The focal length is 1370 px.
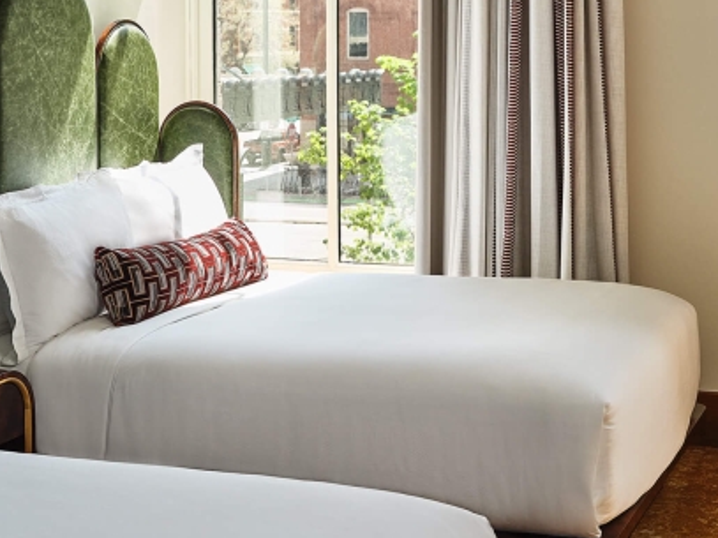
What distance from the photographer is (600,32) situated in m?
4.78

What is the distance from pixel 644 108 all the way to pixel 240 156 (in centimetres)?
158

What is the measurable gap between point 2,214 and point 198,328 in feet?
2.09

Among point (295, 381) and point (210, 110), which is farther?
point (210, 110)

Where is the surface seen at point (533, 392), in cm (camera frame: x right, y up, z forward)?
(41, -29, 320)

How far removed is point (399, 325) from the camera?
382 cm

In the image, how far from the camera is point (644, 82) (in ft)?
16.0

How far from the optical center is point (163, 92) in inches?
215

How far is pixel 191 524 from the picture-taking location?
2.25 meters

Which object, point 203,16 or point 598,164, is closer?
point 598,164

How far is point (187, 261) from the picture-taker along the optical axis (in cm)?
421

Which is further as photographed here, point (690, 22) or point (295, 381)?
point (690, 22)

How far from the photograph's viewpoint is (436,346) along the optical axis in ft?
11.6

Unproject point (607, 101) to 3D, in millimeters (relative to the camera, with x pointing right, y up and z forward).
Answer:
(878, 591, 4809)

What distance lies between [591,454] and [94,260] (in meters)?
1.65

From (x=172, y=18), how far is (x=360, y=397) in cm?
262

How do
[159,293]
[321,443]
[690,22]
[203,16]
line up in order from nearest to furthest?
[321,443] < [159,293] < [690,22] < [203,16]

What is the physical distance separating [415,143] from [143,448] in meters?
2.17

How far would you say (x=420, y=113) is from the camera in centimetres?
507

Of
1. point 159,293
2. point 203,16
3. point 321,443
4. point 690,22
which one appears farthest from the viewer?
point 203,16

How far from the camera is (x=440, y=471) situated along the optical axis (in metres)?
3.28

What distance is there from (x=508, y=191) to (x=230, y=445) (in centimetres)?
183

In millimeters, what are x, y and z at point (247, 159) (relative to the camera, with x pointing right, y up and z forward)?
(-456, 450, 5641)
